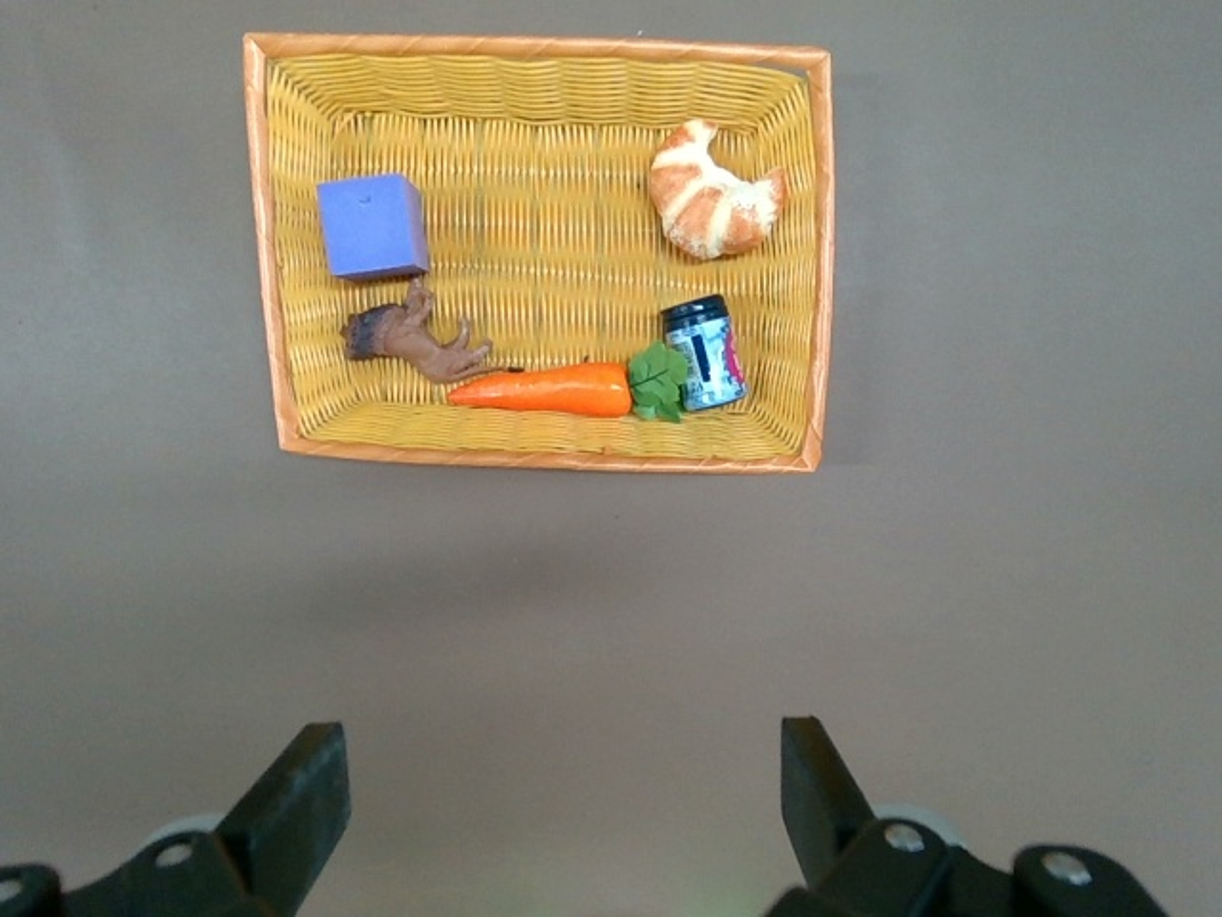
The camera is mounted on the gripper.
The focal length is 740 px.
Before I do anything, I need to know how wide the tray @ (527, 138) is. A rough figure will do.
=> around 0.39 m
